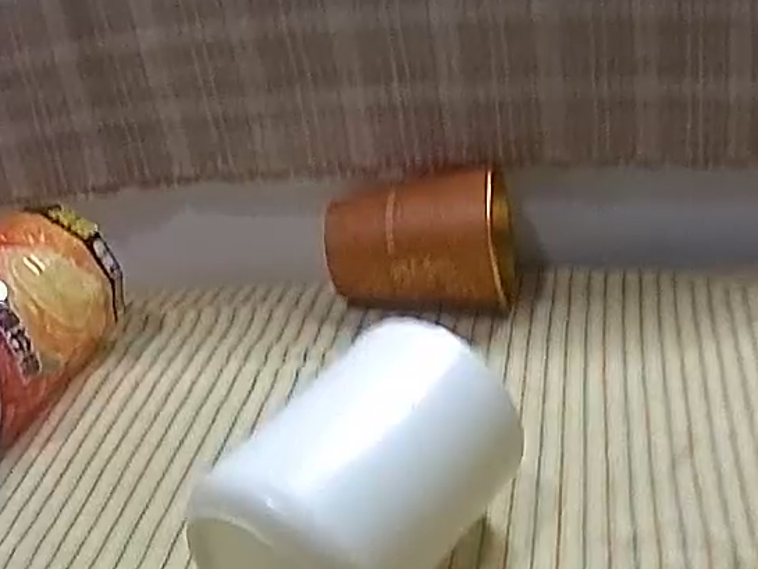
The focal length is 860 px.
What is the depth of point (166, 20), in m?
0.40
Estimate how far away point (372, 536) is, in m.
0.24
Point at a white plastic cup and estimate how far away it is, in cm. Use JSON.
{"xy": [344, 502], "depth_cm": 23.5}
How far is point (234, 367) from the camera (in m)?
0.41
